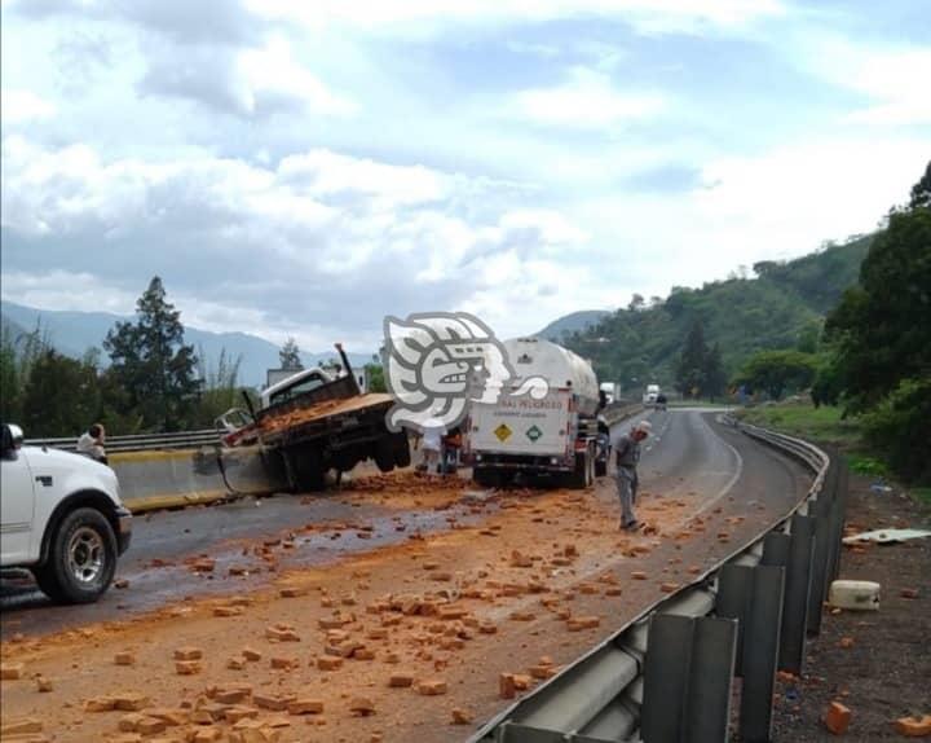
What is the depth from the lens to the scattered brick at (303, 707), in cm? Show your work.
Edge pixels: (287, 707), (323, 706)
True size parallel to the image plane ≈ 21.7 cm
Apparent size = √((323 − 287)² + (707 − 706)²) = 36 px
Focal length ≈ 1170 px
Depth = focal length × true size ÷ apparent size = 1170 × 21.7 ÷ 36 = 705.2 cm
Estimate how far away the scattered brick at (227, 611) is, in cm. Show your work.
Edge pixels: (213, 611), (241, 611)
True size parallel to the image plane ≈ 24.5 cm
Apparent size = 241 − 213 = 28 px
Depth = focal length × true size ÷ apparent size = 1170 × 24.5 ÷ 28 = 1023.8 cm
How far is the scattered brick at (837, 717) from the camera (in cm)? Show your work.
Edge pixels: (836, 701), (837, 734)
True size parallel to the image plane ≈ 20.8 cm
Apparent size = √((837 − 836)² + (734 − 701)²) = 33 px
Depth = focal length × true size ÷ apparent size = 1170 × 20.8 ÷ 33 = 737.5 cm
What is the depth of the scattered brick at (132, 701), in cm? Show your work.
Edge pixels: (113, 704), (148, 701)
True size parallel to the image plane ≈ 21.0 cm
Apparent size = √((148 − 113)² + (704 − 701)²) = 35 px
Depth = focal length × true size ÷ apparent size = 1170 × 21.0 ÷ 35 = 702.0 cm
